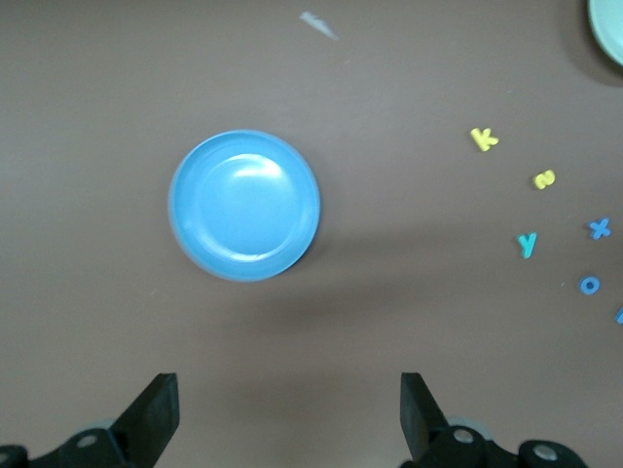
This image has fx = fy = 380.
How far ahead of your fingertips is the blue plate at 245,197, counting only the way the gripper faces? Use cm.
approximately 35.9 centimeters

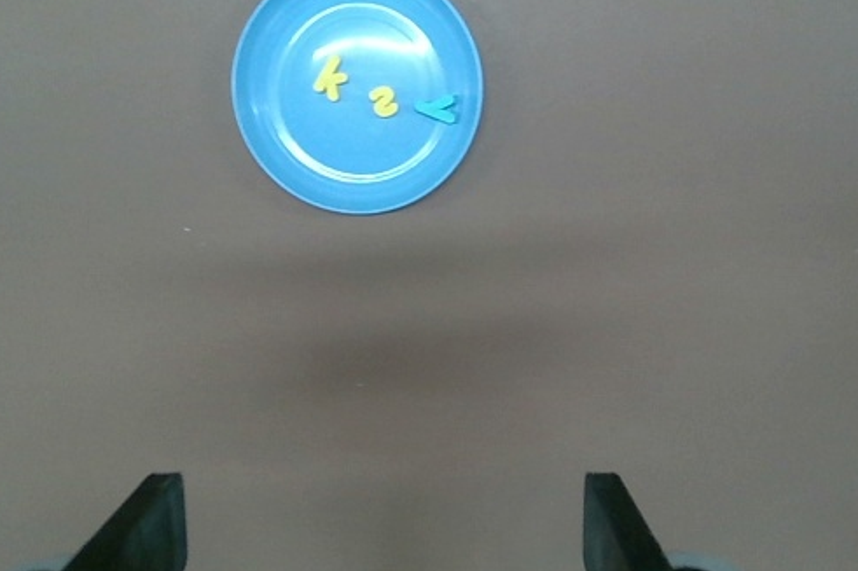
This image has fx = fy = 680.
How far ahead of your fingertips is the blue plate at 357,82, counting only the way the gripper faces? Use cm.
approximately 40.3 centimeters

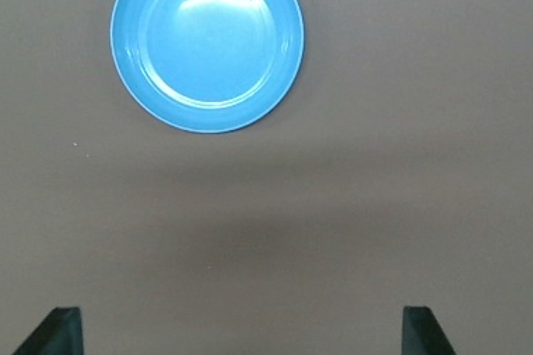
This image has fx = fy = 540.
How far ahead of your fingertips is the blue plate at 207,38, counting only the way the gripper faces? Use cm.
approximately 41.9 centimeters

